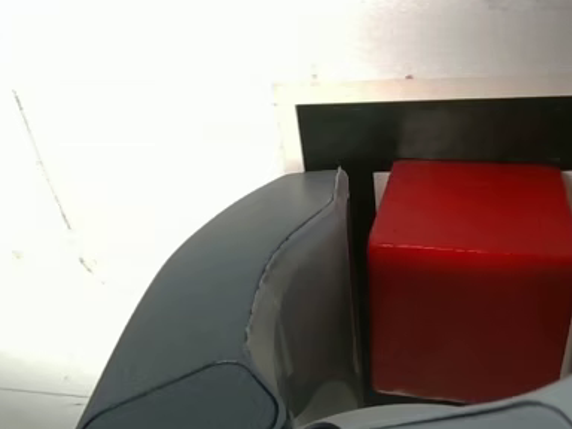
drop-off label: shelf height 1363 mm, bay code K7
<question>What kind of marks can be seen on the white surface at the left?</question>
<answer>It has a few thin, dark, scratch-like lines on it.</answer>
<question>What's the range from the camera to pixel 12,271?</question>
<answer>20.2 centimetres.</answer>
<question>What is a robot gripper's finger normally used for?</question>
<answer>It is normally used to grasp and hold objects so they can be picked up and moved.</answer>
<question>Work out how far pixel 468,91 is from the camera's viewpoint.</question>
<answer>13.0 centimetres.</answer>
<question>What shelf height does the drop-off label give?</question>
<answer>The label gives a shelf height of 1363 mm.</answer>
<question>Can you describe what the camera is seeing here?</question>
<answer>A glossy red block sits against a dark area with a pale border, next to a bright white surface. A curved grey gripper finger reaches in from the bottom, close to the block's left side.</answer>
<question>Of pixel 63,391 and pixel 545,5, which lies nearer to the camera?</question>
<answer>Pixel 545,5.</answer>
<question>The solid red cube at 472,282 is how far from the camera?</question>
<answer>10.8 centimetres.</answer>
